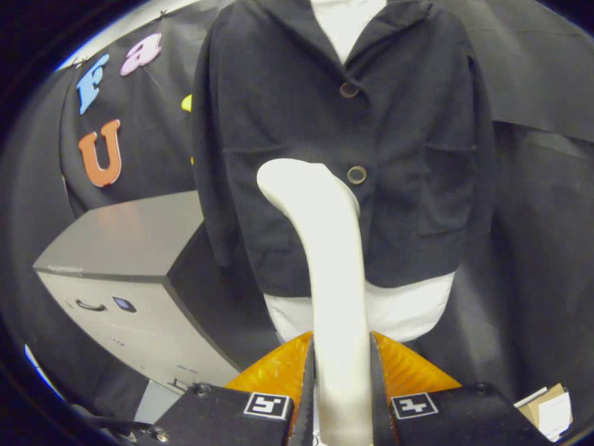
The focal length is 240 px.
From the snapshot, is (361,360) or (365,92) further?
(365,92)

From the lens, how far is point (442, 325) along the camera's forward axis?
0.840 meters

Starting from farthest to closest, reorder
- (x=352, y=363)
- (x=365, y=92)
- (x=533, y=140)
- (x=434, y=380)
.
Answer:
(x=533, y=140) > (x=365, y=92) > (x=352, y=363) > (x=434, y=380)

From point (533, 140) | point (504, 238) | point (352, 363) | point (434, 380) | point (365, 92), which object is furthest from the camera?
point (504, 238)

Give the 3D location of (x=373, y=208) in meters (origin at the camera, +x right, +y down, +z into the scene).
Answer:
(0.101, -0.023, 0.306)

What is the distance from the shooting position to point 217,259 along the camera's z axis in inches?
14.79

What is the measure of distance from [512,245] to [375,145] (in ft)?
1.730

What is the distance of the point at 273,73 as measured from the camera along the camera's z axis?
0.234 meters

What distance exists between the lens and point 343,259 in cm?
12.4

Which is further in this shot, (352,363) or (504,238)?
(504,238)

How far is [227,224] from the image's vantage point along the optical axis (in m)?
0.359

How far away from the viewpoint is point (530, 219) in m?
0.361

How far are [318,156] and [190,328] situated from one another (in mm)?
339

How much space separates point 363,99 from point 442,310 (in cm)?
42.6

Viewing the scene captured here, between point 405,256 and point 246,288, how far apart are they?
0.347m

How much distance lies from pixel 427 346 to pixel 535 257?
0.885 m

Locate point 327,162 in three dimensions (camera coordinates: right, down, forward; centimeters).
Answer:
(3.4, -8.5, 28.2)

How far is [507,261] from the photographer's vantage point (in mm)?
465

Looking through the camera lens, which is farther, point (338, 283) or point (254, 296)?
point (254, 296)

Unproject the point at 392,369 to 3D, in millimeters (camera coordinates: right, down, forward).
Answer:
(40, 77, 83)

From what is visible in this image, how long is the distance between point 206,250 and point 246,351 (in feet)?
0.942

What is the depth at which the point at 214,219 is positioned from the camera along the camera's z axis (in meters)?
0.347

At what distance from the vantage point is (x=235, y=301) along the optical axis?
44.6 centimetres
